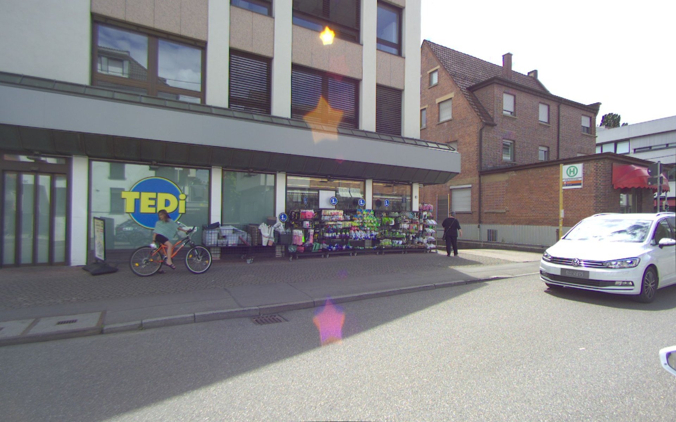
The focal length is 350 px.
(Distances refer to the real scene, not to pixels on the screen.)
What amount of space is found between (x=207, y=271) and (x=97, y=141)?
3696 mm

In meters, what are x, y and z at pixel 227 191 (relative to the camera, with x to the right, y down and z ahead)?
(-3.23, -0.61, 9.95)

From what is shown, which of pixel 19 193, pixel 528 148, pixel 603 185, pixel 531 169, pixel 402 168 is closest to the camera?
pixel 19 193

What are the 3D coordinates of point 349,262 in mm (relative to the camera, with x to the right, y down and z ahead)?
(241, 1351, 9913)

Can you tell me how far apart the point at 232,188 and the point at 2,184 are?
5.00 meters

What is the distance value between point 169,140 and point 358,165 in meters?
5.46

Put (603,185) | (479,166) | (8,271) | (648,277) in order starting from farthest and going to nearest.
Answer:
(479,166)
(603,185)
(8,271)
(648,277)

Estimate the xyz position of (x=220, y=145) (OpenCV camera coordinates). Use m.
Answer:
(-3.05, -1.68, 8.81)

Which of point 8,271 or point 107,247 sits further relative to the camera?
point 107,247

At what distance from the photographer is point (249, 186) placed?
1031cm

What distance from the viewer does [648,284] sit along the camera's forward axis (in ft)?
21.4

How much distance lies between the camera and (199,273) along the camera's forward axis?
7.86 m

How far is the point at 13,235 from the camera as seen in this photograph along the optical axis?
775 centimetres

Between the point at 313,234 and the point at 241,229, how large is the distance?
2.28 metres

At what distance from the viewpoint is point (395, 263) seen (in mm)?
9970

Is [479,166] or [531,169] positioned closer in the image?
[531,169]

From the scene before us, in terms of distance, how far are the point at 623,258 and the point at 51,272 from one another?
11.6 meters

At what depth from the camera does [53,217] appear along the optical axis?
810 centimetres

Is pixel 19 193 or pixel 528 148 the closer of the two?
pixel 19 193

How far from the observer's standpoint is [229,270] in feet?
26.9

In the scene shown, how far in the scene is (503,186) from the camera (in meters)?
20.1

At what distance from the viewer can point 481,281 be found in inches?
324

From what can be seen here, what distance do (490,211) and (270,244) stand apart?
49.9ft
